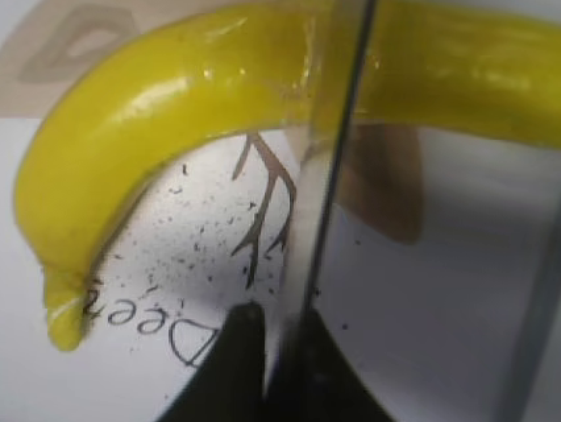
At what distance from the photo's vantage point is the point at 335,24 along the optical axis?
0.16m

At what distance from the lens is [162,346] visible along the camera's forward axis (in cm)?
20.5

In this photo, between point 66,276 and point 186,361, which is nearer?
point 66,276

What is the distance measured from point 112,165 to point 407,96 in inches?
3.08

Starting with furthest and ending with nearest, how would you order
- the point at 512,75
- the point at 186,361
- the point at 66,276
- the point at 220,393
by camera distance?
the point at 186,361 > the point at 66,276 > the point at 512,75 > the point at 220,393

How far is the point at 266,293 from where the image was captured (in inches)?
7.91

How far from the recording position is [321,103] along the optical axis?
16.5cm

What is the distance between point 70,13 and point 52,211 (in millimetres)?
64

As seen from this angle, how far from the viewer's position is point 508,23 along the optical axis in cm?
16.4

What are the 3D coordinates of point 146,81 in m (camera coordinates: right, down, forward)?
(-0.034, -0.033, 0.163)

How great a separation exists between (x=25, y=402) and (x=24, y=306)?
32mm

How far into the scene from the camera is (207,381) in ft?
0.30

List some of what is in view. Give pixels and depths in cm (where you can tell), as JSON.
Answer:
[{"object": "thin blade", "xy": [344, 112]}, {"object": "banana", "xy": [231, 85], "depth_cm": 16.2}]

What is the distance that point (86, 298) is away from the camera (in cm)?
20.4

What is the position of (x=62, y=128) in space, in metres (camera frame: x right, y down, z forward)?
(-0.057, -0.022, 0.167)

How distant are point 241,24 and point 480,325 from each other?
0.11 metres

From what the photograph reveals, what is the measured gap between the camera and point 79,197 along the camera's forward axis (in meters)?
0.17

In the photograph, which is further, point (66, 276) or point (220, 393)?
point (66, 276)
